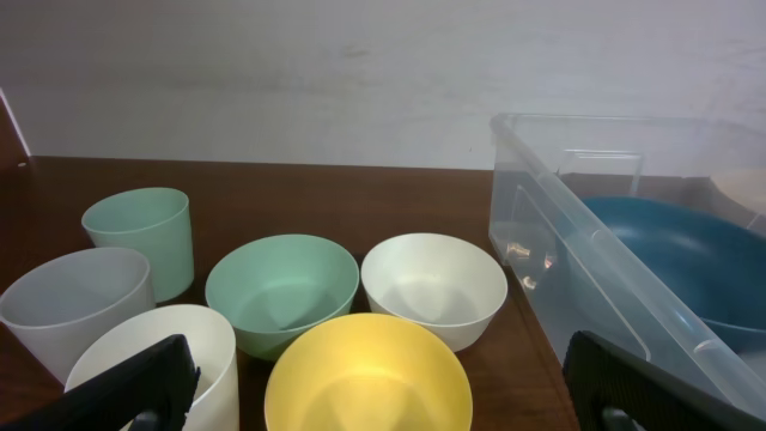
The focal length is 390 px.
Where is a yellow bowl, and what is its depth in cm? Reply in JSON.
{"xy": [368, 376], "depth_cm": 28.3}
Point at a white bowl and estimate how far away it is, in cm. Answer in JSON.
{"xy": [435, 281], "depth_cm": 37.9}
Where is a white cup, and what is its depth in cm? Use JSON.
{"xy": [84, 292], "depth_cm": 27.5}
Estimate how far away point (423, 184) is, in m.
0.577
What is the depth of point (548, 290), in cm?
31.4
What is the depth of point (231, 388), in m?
0.199
